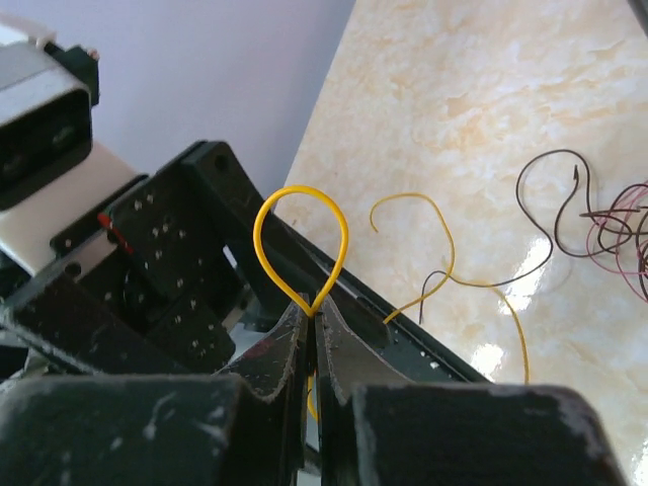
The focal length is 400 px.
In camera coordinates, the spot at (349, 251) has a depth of 21.9 inches.
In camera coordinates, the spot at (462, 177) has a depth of 17.0 inches.
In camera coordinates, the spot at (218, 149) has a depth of 6.9 inches.
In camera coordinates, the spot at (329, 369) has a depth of 3.2 inches.
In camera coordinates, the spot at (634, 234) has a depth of 11.6 inches.
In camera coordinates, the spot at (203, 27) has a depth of 25.0 inches.
